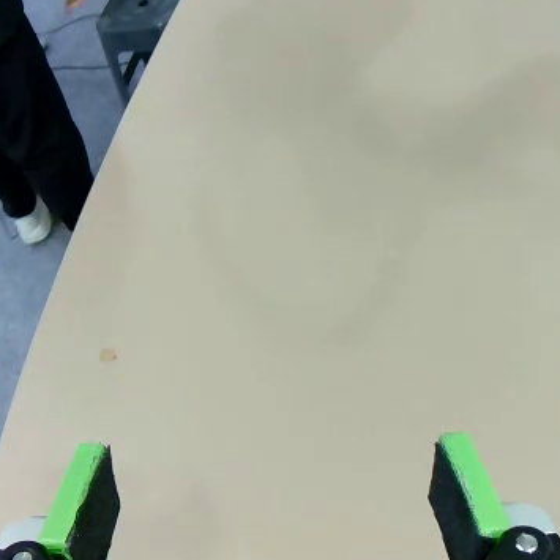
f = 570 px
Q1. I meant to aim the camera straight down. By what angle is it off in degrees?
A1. 26

